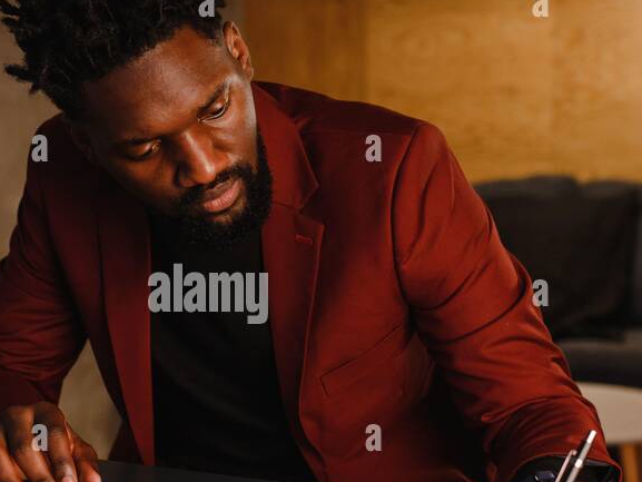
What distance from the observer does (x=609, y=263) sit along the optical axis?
4.37 meters

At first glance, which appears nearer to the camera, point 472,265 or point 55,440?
point 55,440

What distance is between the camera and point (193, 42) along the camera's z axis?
150cm

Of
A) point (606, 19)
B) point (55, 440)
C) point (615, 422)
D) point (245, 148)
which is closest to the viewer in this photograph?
point (55, 440)

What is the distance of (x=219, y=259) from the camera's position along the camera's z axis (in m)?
1.74

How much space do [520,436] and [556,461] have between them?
0.15 m

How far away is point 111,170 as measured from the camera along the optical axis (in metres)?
1.59

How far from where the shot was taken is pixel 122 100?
1480 millimetres

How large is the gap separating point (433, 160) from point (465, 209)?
8 centimetres

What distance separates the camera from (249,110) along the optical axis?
161 centimetres

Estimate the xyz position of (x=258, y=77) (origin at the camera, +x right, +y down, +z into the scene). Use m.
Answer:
(-0.26, -0.68, 5.28)

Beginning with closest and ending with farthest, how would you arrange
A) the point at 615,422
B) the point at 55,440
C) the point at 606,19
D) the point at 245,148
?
the point at 55,440 → the point at 245,148 → the point at 615,422 → the point at 606,19

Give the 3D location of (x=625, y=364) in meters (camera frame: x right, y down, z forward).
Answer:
(0.95, 0.39, 3.99)

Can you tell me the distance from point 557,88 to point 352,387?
11.2 feet

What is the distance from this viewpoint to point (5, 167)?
388 cm

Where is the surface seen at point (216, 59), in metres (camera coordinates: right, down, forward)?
(-0.13, -0.22, 1.51)

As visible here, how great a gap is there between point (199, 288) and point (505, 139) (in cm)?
334

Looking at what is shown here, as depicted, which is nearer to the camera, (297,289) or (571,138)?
(297,289)

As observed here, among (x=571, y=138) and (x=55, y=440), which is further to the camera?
(x=571, y=138)

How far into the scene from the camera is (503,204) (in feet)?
14.9

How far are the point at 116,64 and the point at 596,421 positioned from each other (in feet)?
2.25

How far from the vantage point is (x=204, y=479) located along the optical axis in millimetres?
1418

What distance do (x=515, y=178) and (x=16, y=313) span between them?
3.34 m
